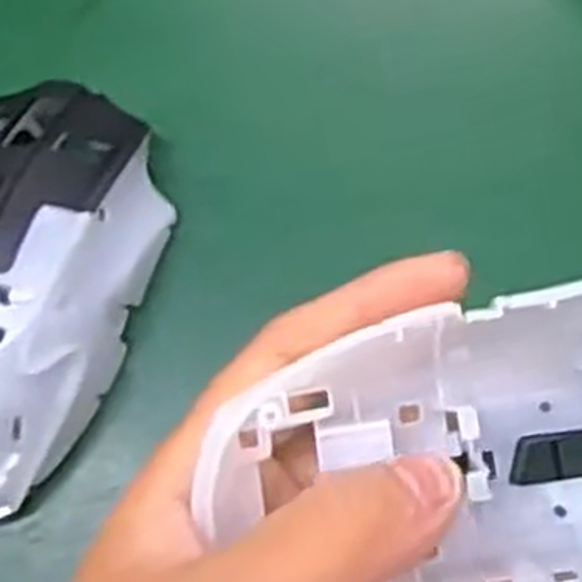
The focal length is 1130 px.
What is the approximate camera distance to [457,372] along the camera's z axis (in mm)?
235

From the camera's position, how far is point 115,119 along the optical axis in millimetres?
316

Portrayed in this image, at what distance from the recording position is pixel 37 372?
0.938 feet

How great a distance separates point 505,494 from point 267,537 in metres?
0.068

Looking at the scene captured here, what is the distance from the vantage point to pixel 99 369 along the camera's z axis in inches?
11.78

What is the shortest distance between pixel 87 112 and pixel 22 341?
0.069 m

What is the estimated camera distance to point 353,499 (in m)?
0.197

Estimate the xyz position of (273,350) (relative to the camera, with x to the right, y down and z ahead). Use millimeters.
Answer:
(-3, 12, 231)

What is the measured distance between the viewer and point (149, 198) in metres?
0.312

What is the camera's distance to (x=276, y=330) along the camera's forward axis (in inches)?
9.21

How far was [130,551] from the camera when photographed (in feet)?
0.688

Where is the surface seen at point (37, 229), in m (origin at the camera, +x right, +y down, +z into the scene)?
(-0.062, -0.016, 0.288)

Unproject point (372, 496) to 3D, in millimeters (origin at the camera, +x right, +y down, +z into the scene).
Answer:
(14, 35, 198)

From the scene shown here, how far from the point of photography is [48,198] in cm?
29.2
